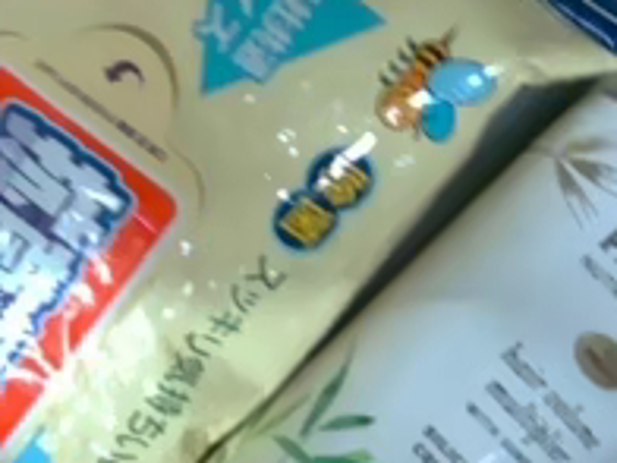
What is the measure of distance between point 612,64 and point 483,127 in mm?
26

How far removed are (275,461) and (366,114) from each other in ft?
0.234

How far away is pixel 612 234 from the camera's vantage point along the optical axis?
0.198 metres

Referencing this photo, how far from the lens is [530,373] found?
0.651 feet

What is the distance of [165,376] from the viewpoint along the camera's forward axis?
7.53 inches

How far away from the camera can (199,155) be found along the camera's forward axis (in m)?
0.179

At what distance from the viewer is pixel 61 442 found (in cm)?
19.5

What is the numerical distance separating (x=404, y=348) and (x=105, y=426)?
0.060 m

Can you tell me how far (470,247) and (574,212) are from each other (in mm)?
19

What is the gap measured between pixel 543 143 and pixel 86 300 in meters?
0.091

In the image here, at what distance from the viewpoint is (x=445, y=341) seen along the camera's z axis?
20.0cm

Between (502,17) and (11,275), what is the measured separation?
96 mm

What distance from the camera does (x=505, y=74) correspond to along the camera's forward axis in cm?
18.3

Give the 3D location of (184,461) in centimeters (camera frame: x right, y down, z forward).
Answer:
(-2.5, 4.7, 20.4)

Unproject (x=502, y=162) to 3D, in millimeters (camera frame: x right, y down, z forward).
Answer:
(36, -13, 212)

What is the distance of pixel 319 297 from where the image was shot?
194 millimetres

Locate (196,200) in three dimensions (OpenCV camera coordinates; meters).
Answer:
(-0.020, -0.005, 0.181)

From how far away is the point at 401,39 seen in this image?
0.178 metres
